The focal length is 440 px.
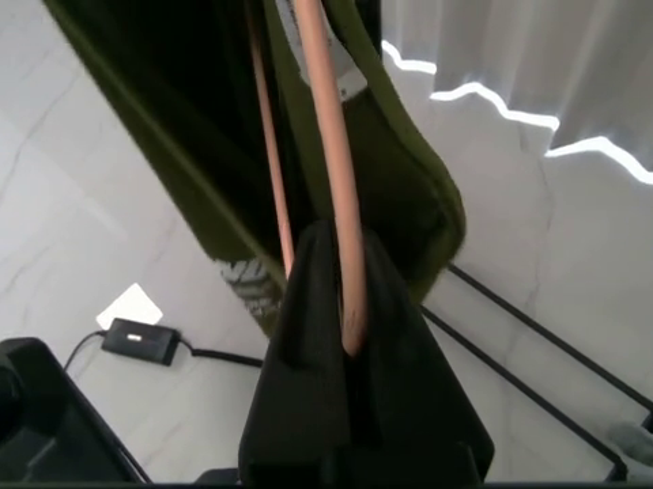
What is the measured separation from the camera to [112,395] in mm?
1181

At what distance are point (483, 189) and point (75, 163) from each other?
1.495 m

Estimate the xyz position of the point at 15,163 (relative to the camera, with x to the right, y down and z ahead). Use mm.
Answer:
(-1283, -335, 1717)

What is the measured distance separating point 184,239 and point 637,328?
1.258 metres

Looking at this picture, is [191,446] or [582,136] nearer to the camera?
[191,446]

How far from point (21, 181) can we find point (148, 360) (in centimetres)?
104.0

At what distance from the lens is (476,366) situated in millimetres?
1081

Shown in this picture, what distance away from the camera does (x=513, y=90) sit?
4.344 ft

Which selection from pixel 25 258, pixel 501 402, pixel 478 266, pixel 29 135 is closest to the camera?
pixel 501 402

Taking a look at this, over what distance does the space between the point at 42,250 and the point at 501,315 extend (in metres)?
1.491

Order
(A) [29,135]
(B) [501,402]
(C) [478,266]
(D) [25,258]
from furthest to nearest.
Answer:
(A) [29,135] > (D) [25,258] > (C) [478,266] > (B) [501,402]

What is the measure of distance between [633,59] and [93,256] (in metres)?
1.617

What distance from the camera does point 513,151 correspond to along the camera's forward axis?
133.5 cm

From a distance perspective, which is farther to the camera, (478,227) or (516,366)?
(478,227)

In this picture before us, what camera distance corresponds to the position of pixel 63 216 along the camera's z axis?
154.7 cm

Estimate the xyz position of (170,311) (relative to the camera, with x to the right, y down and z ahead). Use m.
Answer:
(-0.470, 0.202, 1.294)

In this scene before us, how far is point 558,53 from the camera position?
3.783 ft

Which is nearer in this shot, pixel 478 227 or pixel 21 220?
pixel 478 227

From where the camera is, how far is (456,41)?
4.372 ft

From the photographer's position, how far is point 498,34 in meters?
1.247

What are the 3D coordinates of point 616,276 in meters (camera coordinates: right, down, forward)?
(0.717, 0.079, 1.121)

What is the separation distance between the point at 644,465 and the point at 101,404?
1.202 m

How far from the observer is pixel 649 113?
109.9 cm
